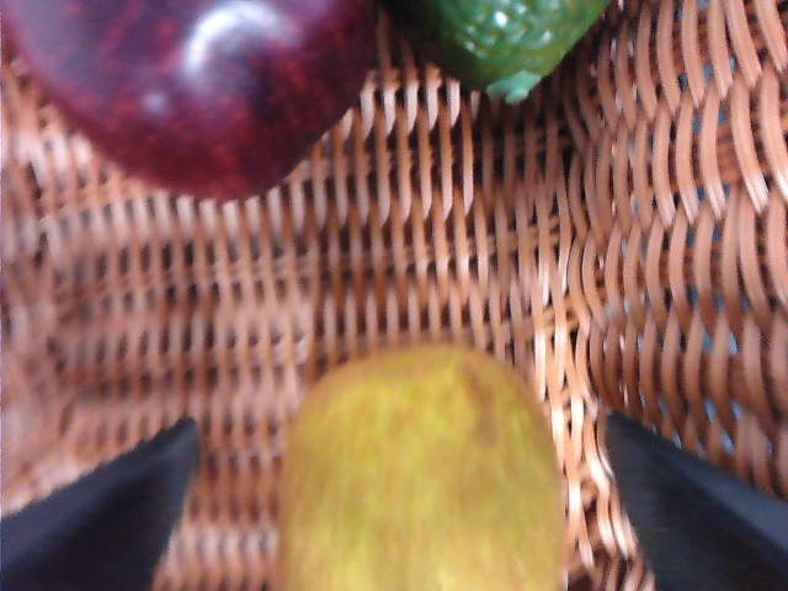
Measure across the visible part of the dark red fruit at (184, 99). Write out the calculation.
Actual span ≈ 5.1 cm
Endpoints: (53, 99), (355, 99)
Span in pixels = 355 - 53 = 302 px
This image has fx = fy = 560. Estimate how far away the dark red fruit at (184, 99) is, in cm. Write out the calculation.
Distance = focal length · actual span / span in pixels = 560 · 5.1 / 302 = 9.5 cm
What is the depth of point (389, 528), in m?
0.095
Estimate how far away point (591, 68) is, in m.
0.124
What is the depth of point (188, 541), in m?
0.145
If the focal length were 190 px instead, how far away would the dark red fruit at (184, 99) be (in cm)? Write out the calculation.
Distance = focal length · actual span / span in pixels = 190 · 5.1 / 302 = 3.2 cm
